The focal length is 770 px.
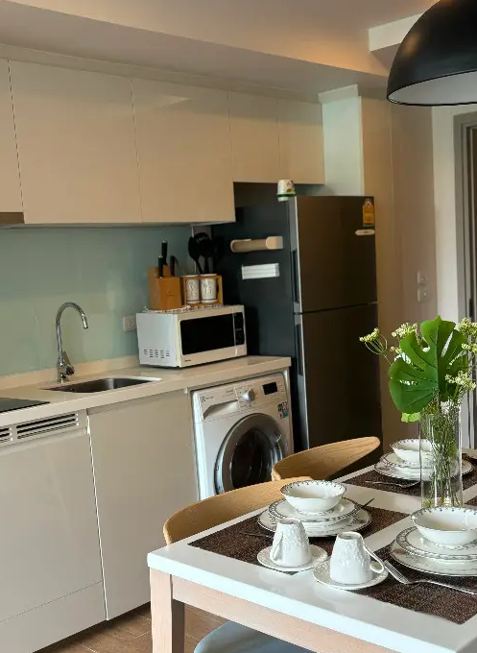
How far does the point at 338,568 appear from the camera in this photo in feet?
4.55

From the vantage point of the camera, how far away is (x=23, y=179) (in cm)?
293

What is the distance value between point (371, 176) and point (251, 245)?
3.06ft

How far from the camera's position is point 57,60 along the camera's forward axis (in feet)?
10.1

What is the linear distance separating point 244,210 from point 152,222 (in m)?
0.63

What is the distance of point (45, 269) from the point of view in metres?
3.43

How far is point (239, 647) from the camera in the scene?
5.76 feet

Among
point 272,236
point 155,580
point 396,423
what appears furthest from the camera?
point 396,423

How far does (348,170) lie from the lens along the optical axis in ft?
14.2

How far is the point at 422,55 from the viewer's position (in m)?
1.58

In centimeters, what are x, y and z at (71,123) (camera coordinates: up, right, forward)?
(81, -67, 310)

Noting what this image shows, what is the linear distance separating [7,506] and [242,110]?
228cm

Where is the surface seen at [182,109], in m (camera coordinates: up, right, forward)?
(0.98, -0.26, 3.57)

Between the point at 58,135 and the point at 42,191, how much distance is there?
236 mm

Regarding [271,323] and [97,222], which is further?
[271,323]

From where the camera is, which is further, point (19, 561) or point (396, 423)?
point (396, 423)

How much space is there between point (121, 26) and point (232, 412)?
1615 mm

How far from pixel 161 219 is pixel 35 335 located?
0.77 meters

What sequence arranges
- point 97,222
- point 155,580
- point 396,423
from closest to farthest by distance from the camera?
point 155,580, point 97,222, point 396,423

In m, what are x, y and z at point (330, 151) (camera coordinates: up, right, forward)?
(0.97, 0.51, 4.39)

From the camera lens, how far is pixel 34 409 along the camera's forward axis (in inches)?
105

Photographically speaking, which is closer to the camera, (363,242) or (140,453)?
(140,453)

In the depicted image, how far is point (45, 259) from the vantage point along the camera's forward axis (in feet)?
11.3
